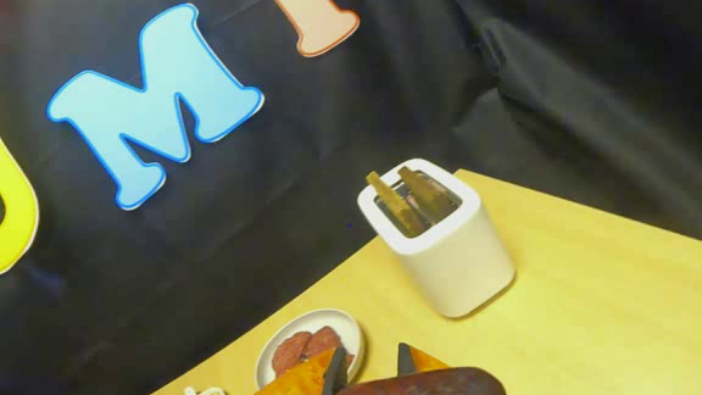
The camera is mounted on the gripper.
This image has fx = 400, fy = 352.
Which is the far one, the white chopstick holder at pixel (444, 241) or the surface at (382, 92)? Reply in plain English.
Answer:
Comparing the white chopstick holder at pixel (444, 241) with the surface at (382, 92), the object at greater depth is the surface at (382, 92).
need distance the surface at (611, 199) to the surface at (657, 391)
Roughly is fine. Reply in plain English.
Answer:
The surface at (611, 199) and the surface at (657, 391) sit about 0.67 meters from each other.
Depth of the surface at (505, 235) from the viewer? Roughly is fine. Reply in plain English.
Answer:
The surface at (505, 235) is at a depth of 0.59 meters.
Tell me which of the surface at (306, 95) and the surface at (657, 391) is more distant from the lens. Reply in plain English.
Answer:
From the camera's viewpoint, the farther of the surface at (306, 95) and the surface at (657, 391) is the surface at (306, 95).
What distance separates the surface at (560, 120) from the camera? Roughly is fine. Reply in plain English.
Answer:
From the lens, the surface at (560, 120) is about 0.79 meters away.
